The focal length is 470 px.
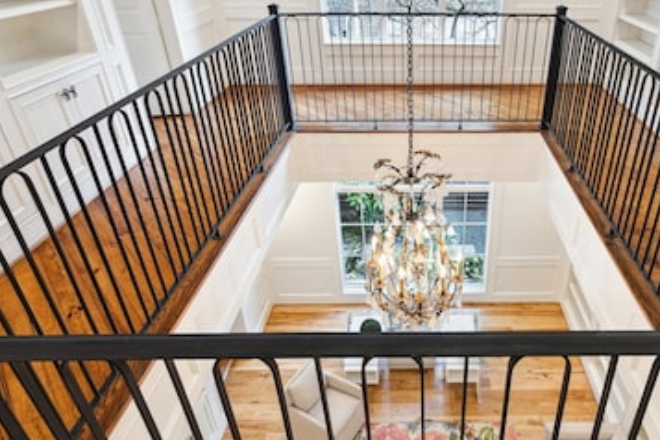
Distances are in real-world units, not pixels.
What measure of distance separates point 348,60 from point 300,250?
2541 mm

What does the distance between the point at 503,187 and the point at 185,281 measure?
411 cm

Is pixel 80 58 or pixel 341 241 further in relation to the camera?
pixel 341 241

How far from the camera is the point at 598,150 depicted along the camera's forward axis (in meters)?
2.97

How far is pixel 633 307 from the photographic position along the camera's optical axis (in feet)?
7.37

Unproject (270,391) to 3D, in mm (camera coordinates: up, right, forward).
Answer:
(-1751, -534, 5415)

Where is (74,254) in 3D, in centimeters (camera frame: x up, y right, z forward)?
(-16, -140, 310)

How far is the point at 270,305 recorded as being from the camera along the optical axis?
672cm

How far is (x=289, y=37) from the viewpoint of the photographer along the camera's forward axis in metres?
5.46

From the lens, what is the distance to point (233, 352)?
90cm

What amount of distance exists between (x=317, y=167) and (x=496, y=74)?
8.12ft

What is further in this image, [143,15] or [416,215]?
[143,15]

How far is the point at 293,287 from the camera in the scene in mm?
6720

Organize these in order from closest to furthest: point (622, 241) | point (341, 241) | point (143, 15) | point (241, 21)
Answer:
point (622, 241)
point (143, 15)
point (241, 21)
point (341, 241)

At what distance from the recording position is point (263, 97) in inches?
152

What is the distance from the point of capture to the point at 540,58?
500 cm

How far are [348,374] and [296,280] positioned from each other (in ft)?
4.75

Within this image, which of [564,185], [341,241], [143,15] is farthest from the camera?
[341,241]

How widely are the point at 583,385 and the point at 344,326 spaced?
294cm

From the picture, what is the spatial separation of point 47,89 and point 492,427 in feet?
15.2

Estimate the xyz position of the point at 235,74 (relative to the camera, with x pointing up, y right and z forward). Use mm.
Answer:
(959, -575, 3158)

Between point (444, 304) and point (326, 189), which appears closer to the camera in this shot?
point (444, 304)

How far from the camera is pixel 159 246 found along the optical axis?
9.81 feet
